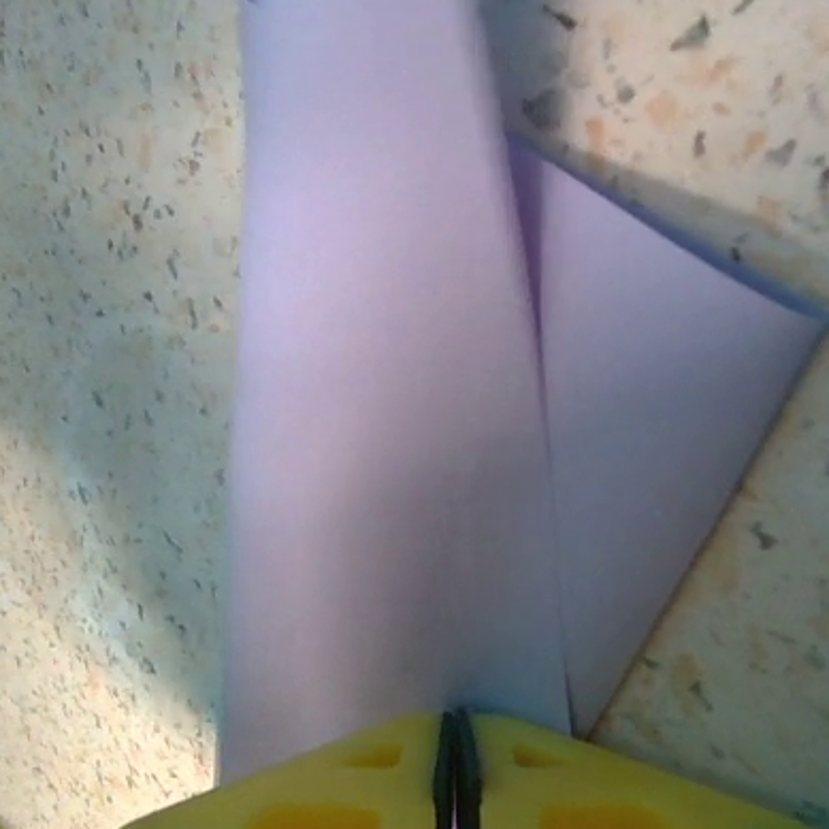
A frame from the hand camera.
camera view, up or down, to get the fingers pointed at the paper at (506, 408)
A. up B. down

A

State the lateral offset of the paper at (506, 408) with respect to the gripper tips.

0.004 m to the right

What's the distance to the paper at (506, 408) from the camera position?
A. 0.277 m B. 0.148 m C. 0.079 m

C

